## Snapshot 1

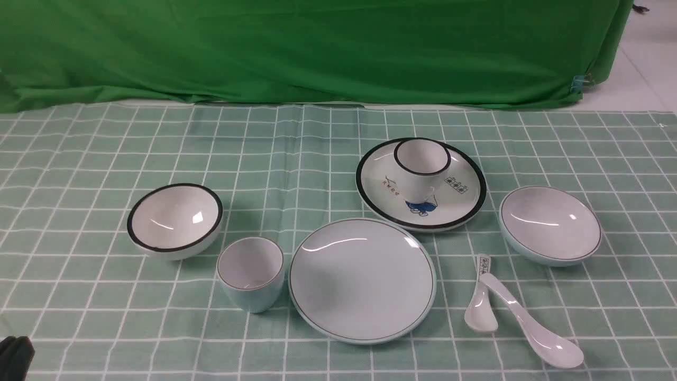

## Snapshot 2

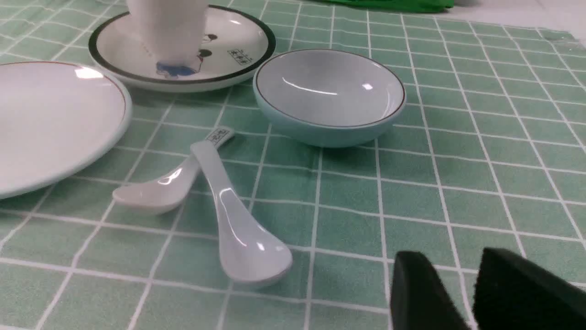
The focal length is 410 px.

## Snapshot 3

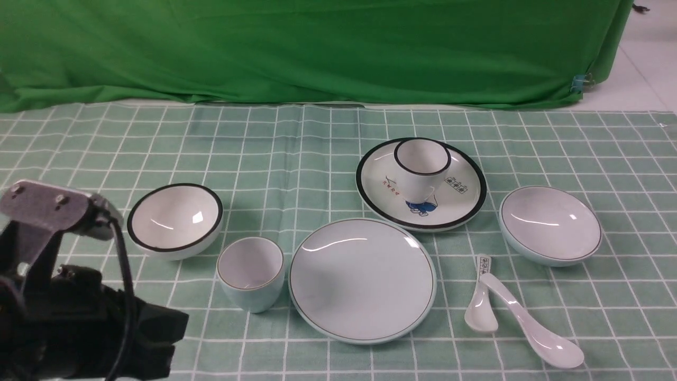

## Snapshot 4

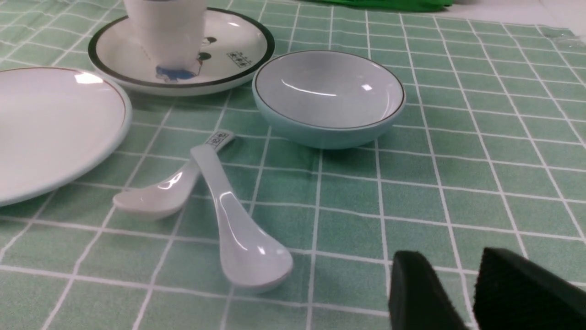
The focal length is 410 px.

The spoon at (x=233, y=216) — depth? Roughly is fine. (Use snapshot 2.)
Around 279 mm.
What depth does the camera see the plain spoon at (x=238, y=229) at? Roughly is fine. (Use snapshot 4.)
274 mm, roughly.
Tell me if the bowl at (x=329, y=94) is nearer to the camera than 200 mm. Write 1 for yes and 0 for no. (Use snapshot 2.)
0
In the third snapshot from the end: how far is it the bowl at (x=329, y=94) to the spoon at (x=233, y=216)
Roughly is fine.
approx 196 mm
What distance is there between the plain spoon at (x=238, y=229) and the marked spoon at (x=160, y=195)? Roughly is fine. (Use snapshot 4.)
Looks like 61 mm.
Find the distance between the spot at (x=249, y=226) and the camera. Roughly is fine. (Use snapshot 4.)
Approximately 274 mm.
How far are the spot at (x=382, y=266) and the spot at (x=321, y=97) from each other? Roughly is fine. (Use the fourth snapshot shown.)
206 mm or so.
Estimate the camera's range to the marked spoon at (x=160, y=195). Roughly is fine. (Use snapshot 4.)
Estimated at 287 mm.
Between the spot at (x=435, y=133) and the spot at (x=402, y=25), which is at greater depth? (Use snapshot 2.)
The spot at (x=402, y=25) is the farther one.
